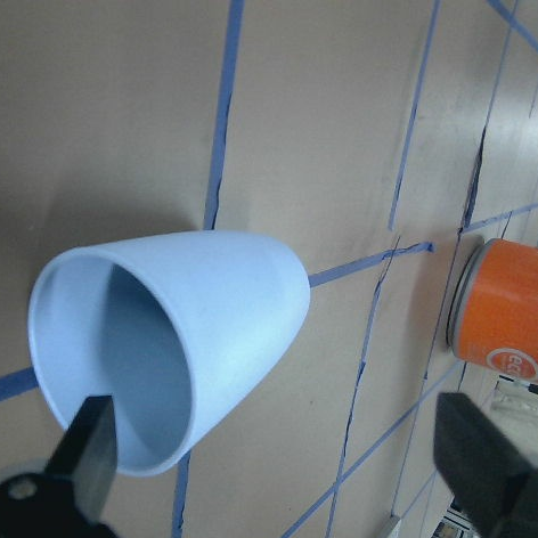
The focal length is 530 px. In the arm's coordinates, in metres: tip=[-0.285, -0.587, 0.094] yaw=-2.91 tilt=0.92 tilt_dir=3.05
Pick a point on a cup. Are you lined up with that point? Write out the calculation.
Cup: at (205, 325)
Going straight down, the gripper lands at: (224, 375)
Gap right in the picture ≈ -0.002 m
Gap up in the picture ≈ 0.017 m
Picture right, in the arm's axes = (cos(yaw), sin(yaw)) = (cos(-2.91), sin(-2.91)) = (-0.973, -0.230)
Picture up, in the arm's axes = (-sin(yaw), cos(yaw)) = (0.230, -0.973)
Move = gap right × picture right + gap up × picture up = -0.002 × (-0.973, -0.230) + 0.017 × (0.230, -0.973) = (0.006, -0.016) m
Goal = tip + move = (-0.285, -0.587) + (0.006, -0.016) = (-0.279, -0.603) m
Distance to move = √(0.006² + (-0.016)²) = 0.017 m
Lined up (within 0.02 m)? 0.017 < 0.02, so yes
